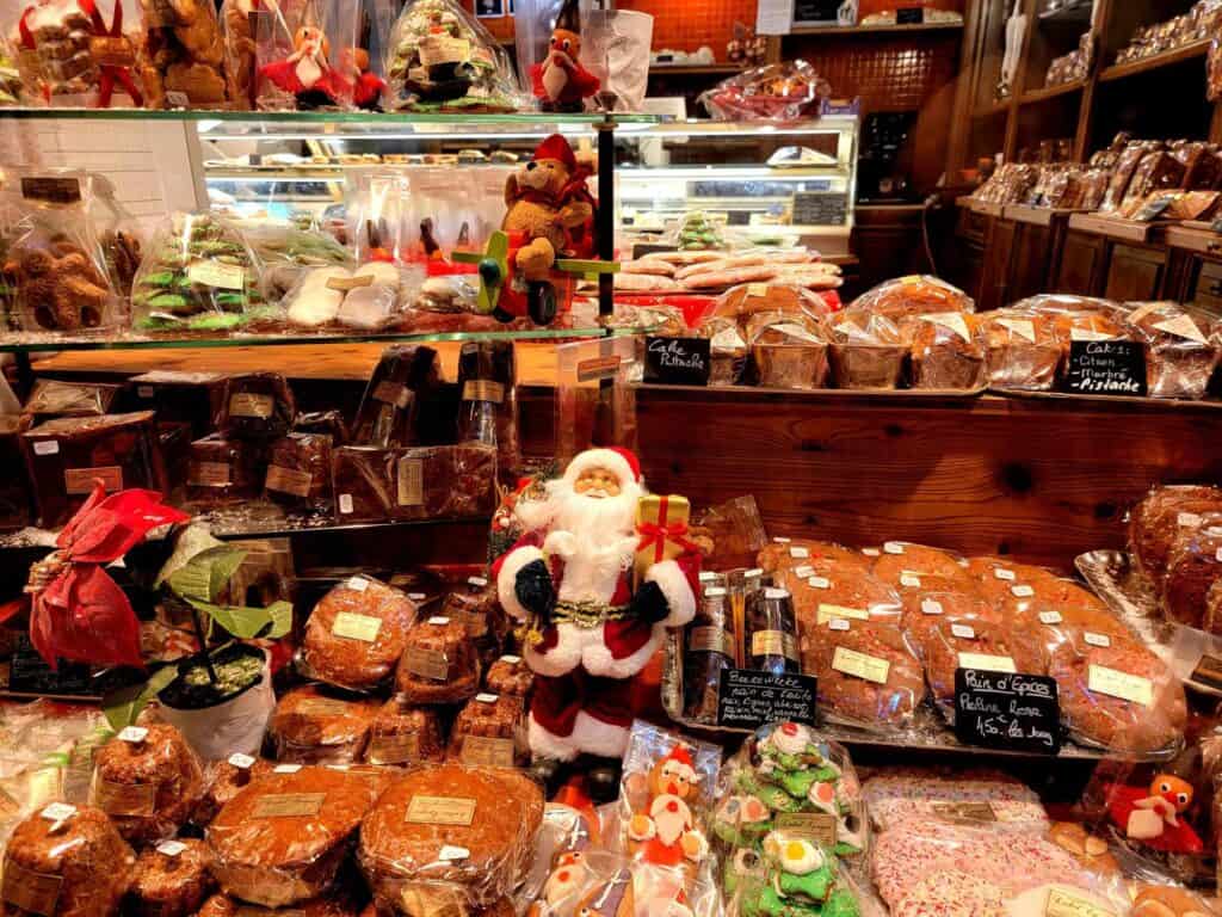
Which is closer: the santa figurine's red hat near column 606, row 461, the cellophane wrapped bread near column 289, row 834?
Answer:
cellophane wrapped bread
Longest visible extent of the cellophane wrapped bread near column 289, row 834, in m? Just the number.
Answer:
0.21
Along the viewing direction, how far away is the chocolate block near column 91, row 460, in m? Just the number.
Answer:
1.52
